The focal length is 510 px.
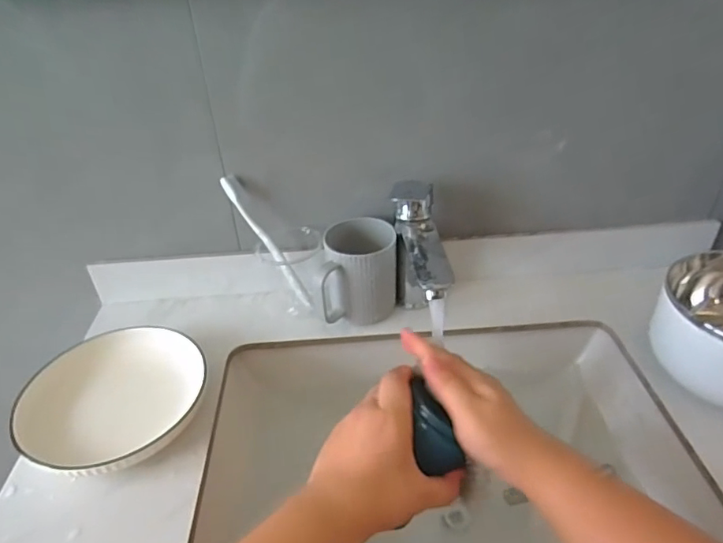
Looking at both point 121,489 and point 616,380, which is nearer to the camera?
point 121,489

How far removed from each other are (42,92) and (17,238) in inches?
7.78

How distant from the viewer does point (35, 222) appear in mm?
659

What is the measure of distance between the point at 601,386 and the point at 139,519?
1.607 ft

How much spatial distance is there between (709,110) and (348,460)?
566 millimetres

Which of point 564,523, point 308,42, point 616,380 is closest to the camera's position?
point 564,523

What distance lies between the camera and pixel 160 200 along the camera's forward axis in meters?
0.68

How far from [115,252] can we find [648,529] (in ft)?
2.16

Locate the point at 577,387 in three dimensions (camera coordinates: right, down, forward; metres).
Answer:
(0.252, 0.136, 0.598)

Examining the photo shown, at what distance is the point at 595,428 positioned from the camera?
0.57 metres

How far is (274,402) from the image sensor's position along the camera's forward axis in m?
0.63

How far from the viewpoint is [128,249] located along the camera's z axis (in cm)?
69.3

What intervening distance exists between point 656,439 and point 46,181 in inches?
29.36

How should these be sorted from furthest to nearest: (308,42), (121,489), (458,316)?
(308,42) → (458,316) → (121,489)

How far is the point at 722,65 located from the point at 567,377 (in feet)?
1.26

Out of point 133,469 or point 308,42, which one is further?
point 308,42

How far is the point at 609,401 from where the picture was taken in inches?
22.38

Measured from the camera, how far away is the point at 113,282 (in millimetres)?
650

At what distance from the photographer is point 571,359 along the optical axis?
0.61 meters

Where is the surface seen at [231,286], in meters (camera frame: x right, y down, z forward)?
(-0.168, 0.019, 0.663)

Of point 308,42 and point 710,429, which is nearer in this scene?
point 710,429

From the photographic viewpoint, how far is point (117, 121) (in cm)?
61.0

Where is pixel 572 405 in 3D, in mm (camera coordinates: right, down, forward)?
(241, 153, 587)
